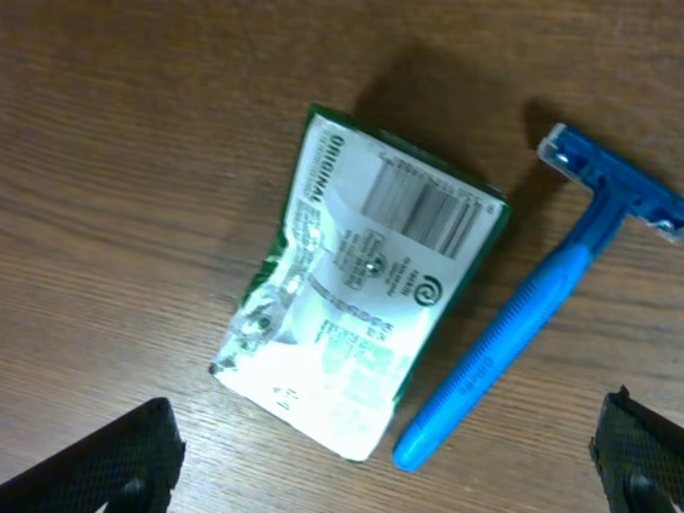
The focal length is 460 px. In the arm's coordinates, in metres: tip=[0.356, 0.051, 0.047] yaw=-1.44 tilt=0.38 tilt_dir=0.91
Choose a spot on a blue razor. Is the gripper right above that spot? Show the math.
Blue razor: at (629, 193)
Where the gripper would land: (415, 368)
Gap right in the picture ≈ 0.049 m
Gap up in the picture ≈ 0.046 m
Picture right, in the arm's axes = (cos(yaw), sin(yaw)) = (cos(-1.44), sin(-1.44)) = (0.130, -0.991)
Picture up, in the arm's axes = (-sin(yaw), cos(yaw)) = (0.991, 0.130)
Move = gap right × picture right + gap up × picture up = 0.049 × (0.130, -0.991) + 0.046 × (0.991, 0.130) = (0.052, -0.043) m
Target = tip + move = (0.356, 0.051) + (0.052, -0.043) = (0.408, 0.008) m
Distance to move = √(0.052² + (-0.043)²) = 0.067 m
Lined up (within 0.02 m)? 0.067 ≥ 0.02, so no
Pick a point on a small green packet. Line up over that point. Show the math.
Small green packet: at (392, 228)
Where the gripper would land: (415, 368)
Gap right in the picture ≈ -0.005 m
Gap up in the picture ≈ 0.037 m
Picture right, in the arm's axes = (cos(yaw), sin(yaw)) = (cos(-1.44), sin(-1.44)) = (0.130, -0.991)
Picture up, in the arm's axes = (-sin(yaw), cos(yaw)) = (0.991, 0.130)
Move = gap right × picture right + gap up × picture up = -0.005 × (0.130, -0.991) + 0.037 × (0.991, 0.130) = (0.036, 0.010) m
Target = tip + move = (0.356, 0.051) + (0.036, 0.010) = (0.392, 0.061) m
Distance to move = √(0.036² + 0.010²) = 0.037 m
Lined up before the move (within 0.02 m)? 0.037 ≥ 0.02, so no
